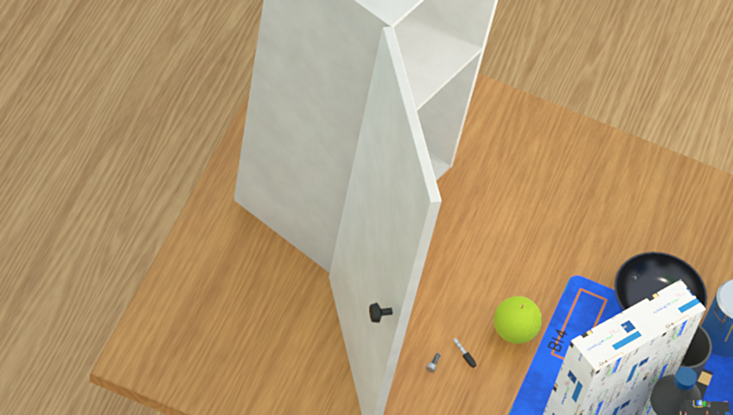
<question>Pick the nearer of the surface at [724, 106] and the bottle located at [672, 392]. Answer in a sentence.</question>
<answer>Of the bottle located at [672, 392] and the surface at [724, 106], the one nearer the lens is the bottle located at [672, 392].</answer>
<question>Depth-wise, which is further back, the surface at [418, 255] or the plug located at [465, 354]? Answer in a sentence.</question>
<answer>Of the surface at [418, 255] and the plug located at [465, 354], the more remote from the camera is the plug located at [465, 354].</answer>
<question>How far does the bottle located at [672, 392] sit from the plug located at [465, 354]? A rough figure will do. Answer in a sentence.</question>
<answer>As the crow flies, the plug located at [465, 354] to the bottle located at [672, 392] is 0.3 m.</answer>
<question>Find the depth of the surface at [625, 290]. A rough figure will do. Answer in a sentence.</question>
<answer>By my estimate, the surface at [625, 290] is 3.6 m from the camera.</answer>
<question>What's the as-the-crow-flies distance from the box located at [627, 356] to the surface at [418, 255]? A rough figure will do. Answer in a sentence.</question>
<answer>The distance from the box located at [627, 356] to the surface at [418, 255] is 0.4 m.</answer>
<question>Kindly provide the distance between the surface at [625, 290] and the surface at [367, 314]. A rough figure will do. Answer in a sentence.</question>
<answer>The segment joining the surface at [625, 290] and the surface at [367, 314] has a length of 0.5 m.</answer>
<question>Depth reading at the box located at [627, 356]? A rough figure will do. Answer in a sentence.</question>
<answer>The depth at the box located at [627, 356] is 3.2 m.</answer>
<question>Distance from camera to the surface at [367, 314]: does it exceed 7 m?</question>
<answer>Nope.</answer>
